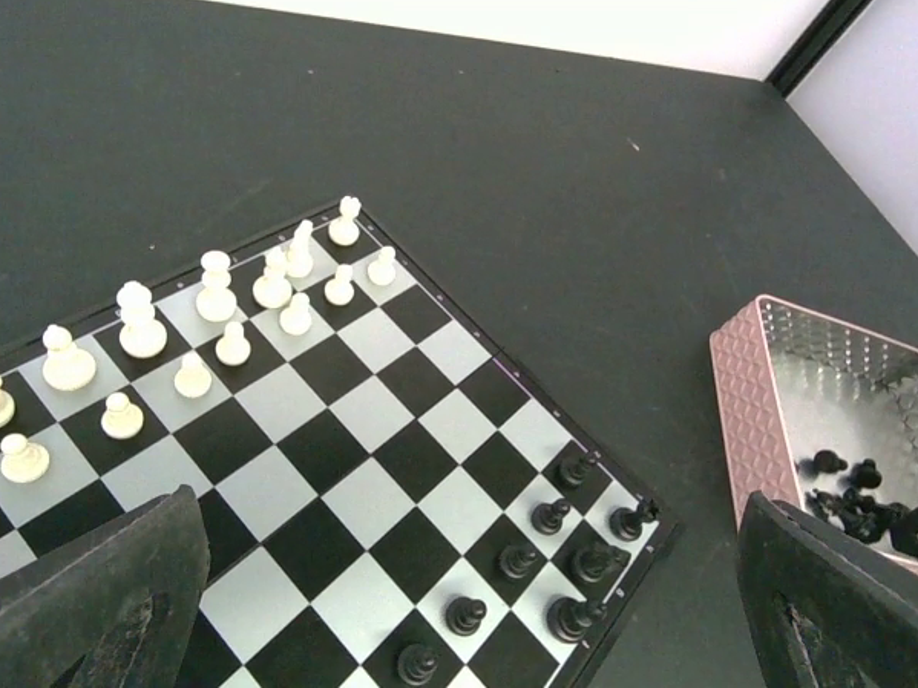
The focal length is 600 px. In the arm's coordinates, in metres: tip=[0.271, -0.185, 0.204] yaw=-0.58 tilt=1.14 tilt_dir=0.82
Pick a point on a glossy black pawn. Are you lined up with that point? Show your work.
Glossy black pawn: pixel (417, 661)
Spot straight below the gripper: (315, 681)
Error right in the picture: about 0.038 m
Error up in the picture: about 0.008 m
Picture right, in the arm's axes = (cos(yaw), sin(yaw)) = (cos(-0.58), sin(-0.58)) = (0.836, -0.548)
Picture up, in the arm's axes = (-sin(yaw), cos(yaw)) = (0.548, 0.836)
Move = error right * picture right + error up * picture up = 0.038 * (0.836, -0.548) + 0.008 * (0.548, 0.836) = (0.036, -0.014) m
Target = tip + move = (0.271, -0.185) + (0.036, -0.014) = (0.307, -0.199) m
Length of the move = sqrt(0.036^2 + (-0.014)^2) = 0.039 m
Lined up (within 0.02 m)? 0.039 >= 0.02, so no
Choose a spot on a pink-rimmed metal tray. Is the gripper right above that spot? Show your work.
Pink-rimmed metal tray: pixel (809, 382)
Spot straight below the gripper: (315, 681)
Error right in the picture: about 0.336 m
Error up in the picture: about 0.215 m
Picture right, in the arm's axes = (cos(yaw), sin(yaw)) = (cos(-0.58), sin(-0.58)) = (0.836, -0.548)
Picture up, in the arm's axes = (-sin(yaw), cos(yaw)) = (0.548, 0.836)
Move = error right * picture right + error up * picture up = 0.336 * (0.836, -0.548) + 0.215 * (0.548, 0.836) = (0.399, -0.004) m
Target = tip + move = (0.271, -0.185) + (0.399, -0.004) = (0.670, -0.189) m
Length of the move = sqrt(0.399^2 + (-0.004)^2) = 0.399 m
Lined up (within 0.02 m)? 0.399 >= 0.02, so no
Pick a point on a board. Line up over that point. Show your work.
Board: pixel (363, 465)
Spot straight below the gripper: (315, 681)
Error right in the picture: about 0.008 m
Error up in the picture: about 0.090 m
Picture right, in the arm's axes = (cos(yaw), sin(yaw)) = (cos(-0.58), sin(-0.58)) = (0.836, -0.548)
Picture up, in the arm's axes = (-sin(yaw), cos(yaw)) = (0.548, 0.836)
Move = error right * picture right + error up * picture up = 0.008 * (0.836, -0.548) + 0.090 * (0.548, 0.836) = (0.056, 0.071) m
Target = tip + move = (0.271, -0.185) + (0.056, 0.071) = (0.327, -0.114) m
Length of the move = sqrt(0.056^2 + 0.071^2) = 0.090 m
Lined up already (within 0.02 m)? 0.090 >= 0.02, so no
